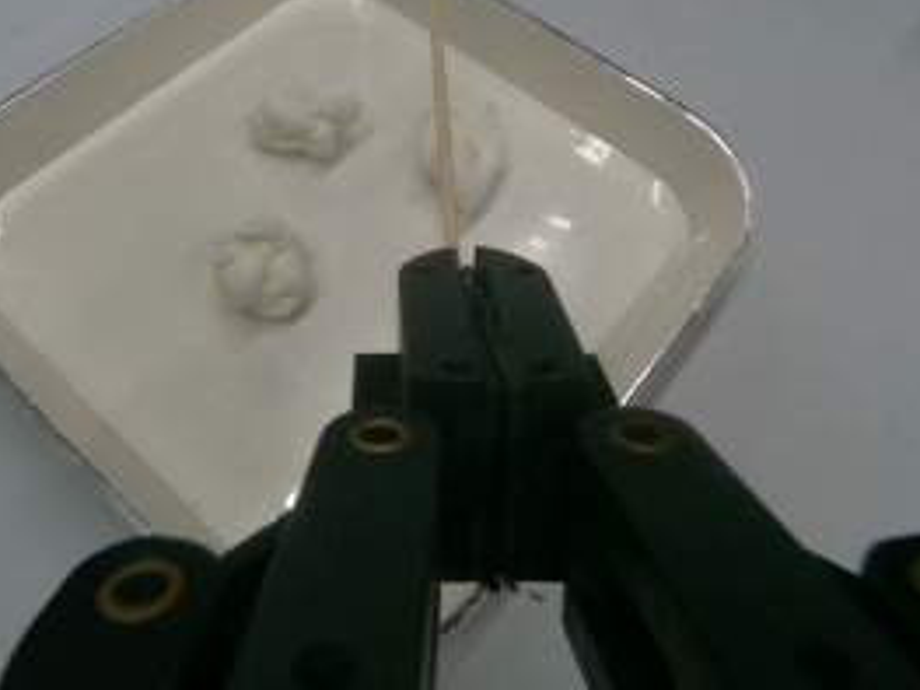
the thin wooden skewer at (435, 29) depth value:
21 centimetres
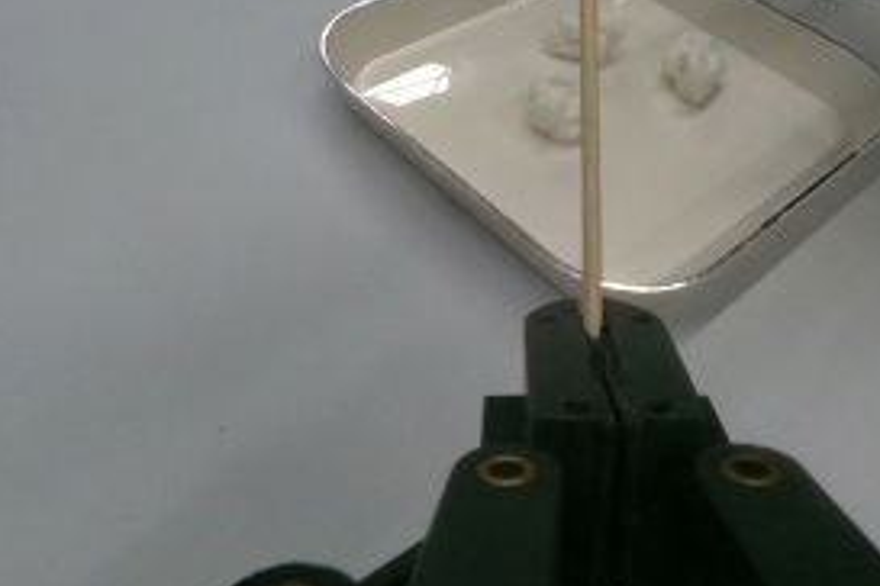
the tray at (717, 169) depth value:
23 centimetres
